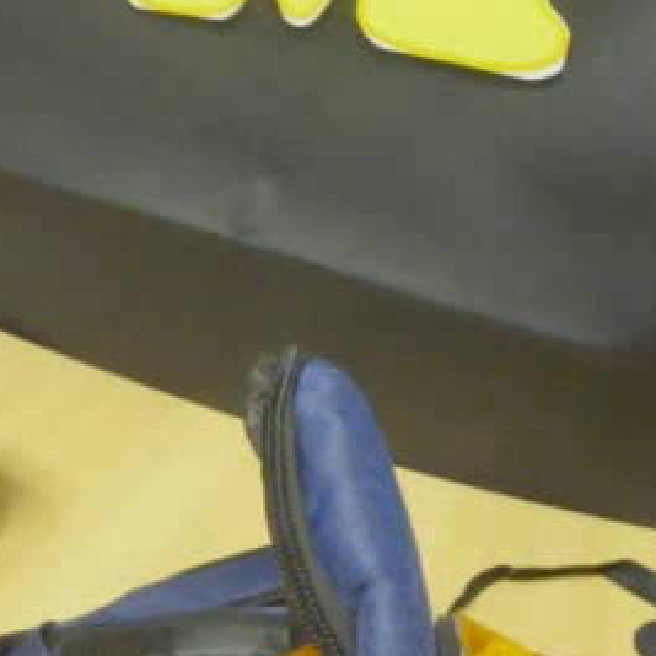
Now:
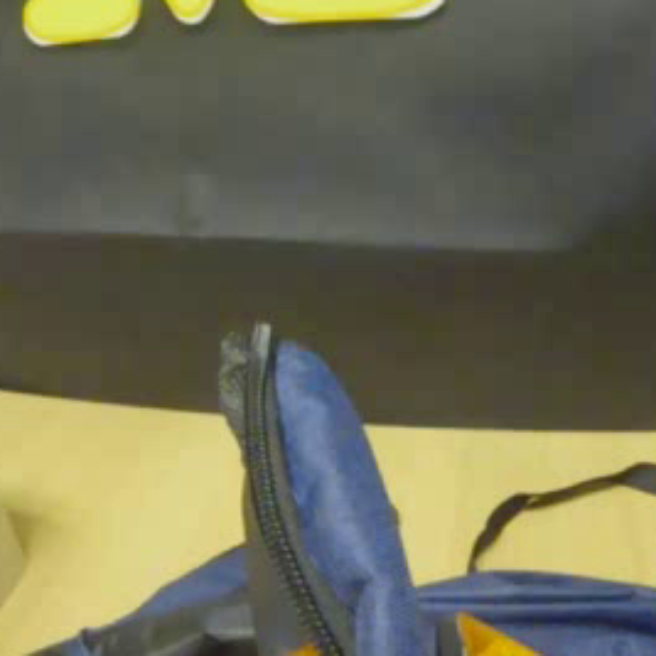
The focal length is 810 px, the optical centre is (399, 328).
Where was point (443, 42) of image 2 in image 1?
[548, 112]
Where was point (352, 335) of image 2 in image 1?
[382, 374]
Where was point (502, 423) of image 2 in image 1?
[504, 489]
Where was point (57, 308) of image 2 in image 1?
[85, 270]
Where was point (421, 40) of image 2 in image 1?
[526, 104]
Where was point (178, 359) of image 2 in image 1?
[199, 355]
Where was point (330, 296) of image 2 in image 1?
[368, 333]
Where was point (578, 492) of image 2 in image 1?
[559, 574]
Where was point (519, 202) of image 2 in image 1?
[578, 287]
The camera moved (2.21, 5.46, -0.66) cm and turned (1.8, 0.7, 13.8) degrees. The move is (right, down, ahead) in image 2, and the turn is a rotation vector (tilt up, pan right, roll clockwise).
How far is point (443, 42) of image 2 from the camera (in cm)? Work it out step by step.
Same point in image 1: (548, 112)
Lens distortion: too large to triangulate
Depth ≈ 50.1 cm
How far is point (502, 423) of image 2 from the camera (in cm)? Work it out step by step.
Same point in image 1: (504, 489)
Lens distortion: too large to triangulate
Depth ≈ 63.0 cm
